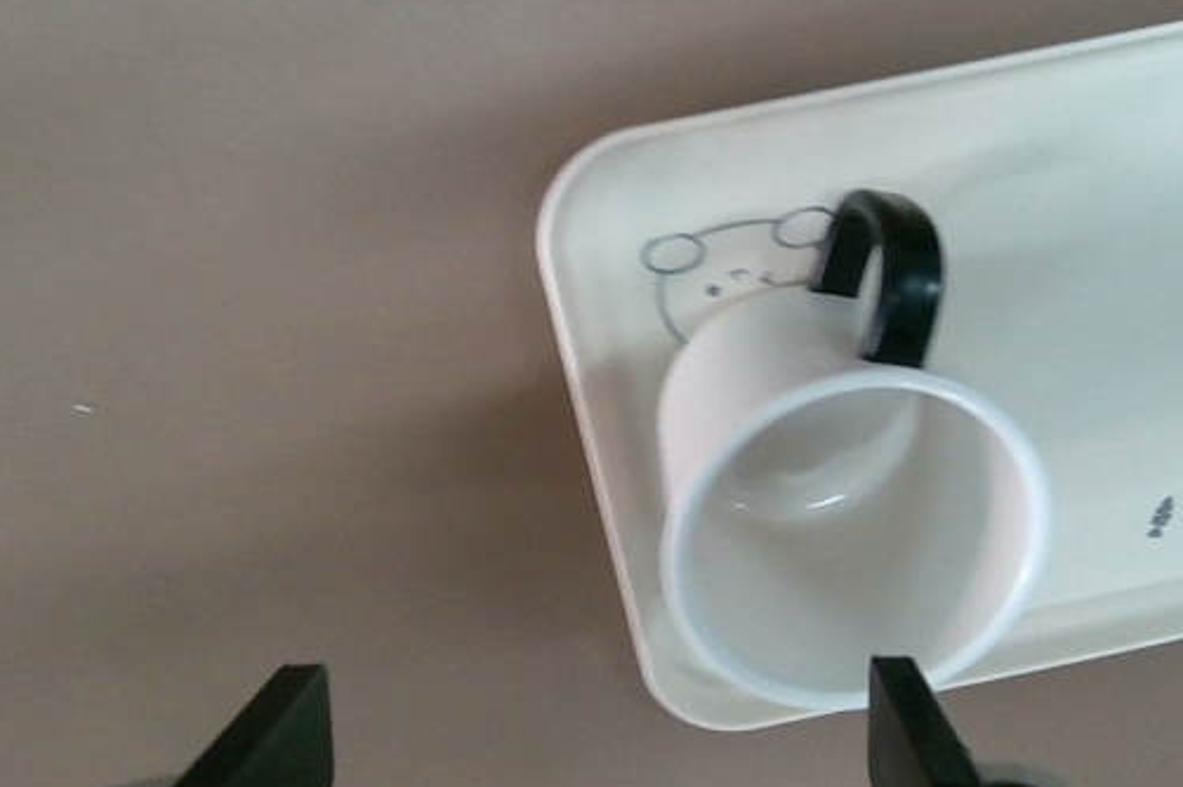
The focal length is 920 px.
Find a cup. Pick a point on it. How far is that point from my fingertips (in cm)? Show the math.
Where the fingertips would meet: at (605, 680), depth: about 16.4 cm
Cup: at (856, 503), depth: about 31.2 cm
Forward = object depth - fingertip depth = 31.2 - 16.4 = 14.8 cm
Right of the fingertips: about 7.7 cm
Down from the fingertips: about -0.5 cm
Distance = sqrt(forward^2 + right^2 + down^2) = sqrt(14.8^2 + 7.7^2 + (-0.5)^2) = 16.7 cm
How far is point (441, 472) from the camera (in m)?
0.300
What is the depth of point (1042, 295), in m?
0.293
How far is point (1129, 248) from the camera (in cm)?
29.0
